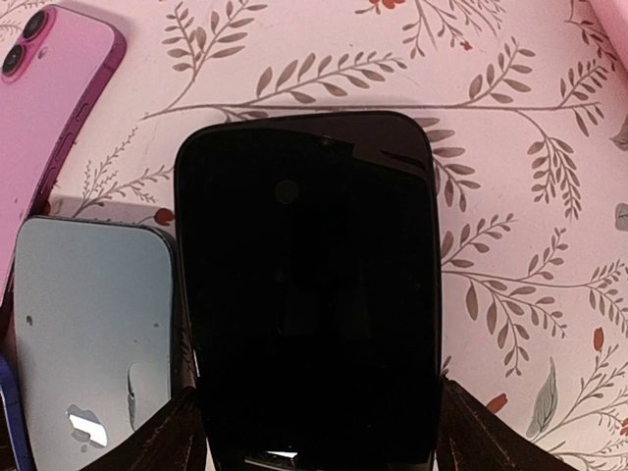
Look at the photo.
gripper translation to the glossy black slab phone seen at (308, 221) - Left 0.003 metres; up 0.053 metres; forward 0.017 metres.
the pink phone seen at (66, 54) left/right of gripper - Left.
forward fingertip travel left to the pink phone seen at (66, 54) - 0.051 metres.
